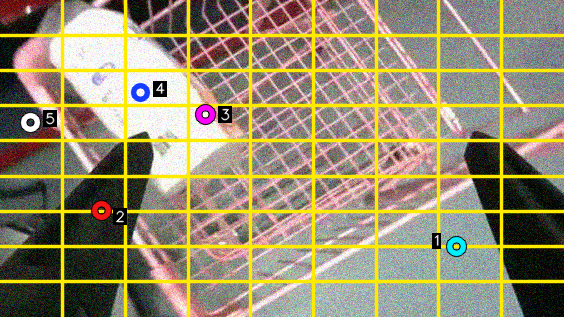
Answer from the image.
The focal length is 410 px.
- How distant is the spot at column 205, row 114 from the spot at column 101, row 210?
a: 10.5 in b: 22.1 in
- a
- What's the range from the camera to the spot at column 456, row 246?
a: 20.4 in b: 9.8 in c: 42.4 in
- c
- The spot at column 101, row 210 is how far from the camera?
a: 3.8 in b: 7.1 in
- a
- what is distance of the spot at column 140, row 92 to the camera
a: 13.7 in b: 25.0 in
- a
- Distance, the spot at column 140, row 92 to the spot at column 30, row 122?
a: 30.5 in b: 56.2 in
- a
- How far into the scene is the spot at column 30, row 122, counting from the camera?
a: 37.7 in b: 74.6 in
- a
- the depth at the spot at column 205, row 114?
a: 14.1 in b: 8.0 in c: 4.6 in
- a
